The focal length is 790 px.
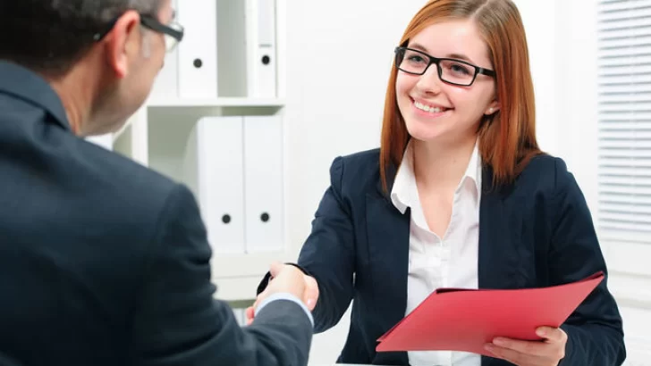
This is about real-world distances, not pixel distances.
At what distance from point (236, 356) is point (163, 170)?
6.10 ft

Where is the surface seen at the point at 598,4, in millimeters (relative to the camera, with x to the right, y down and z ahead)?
(859, -564, 2494)

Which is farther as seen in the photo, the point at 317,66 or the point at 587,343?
the point at 317,66

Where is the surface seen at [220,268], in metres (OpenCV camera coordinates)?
(-0.30, 0.24, 2.25)

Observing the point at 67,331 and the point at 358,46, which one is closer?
the point at 67,331

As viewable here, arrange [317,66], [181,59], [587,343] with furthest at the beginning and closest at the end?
[317,66]
[181,59]
[587,343]

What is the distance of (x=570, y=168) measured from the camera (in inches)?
102

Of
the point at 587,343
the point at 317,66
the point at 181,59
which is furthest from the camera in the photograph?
the point at 317,66

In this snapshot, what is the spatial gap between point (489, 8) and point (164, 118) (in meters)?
1.31

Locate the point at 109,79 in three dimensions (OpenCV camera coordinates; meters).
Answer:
(-0.23, -0.11, 0.83)

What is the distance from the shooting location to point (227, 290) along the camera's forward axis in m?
2.26

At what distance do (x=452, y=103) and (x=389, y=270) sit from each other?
14.1 inches

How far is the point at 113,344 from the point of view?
73 centimetres

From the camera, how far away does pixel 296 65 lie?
271cm

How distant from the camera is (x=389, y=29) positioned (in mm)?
2830

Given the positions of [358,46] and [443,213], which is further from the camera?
[358,46]

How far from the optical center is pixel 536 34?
2.63 metres

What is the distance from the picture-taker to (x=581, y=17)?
254 centimetres

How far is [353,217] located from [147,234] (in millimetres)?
995

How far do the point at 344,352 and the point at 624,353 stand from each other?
58 centimetres

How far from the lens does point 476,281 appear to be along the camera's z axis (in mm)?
1588

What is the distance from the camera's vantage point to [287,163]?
90.0 inches

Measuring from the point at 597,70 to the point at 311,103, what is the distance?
948 mm
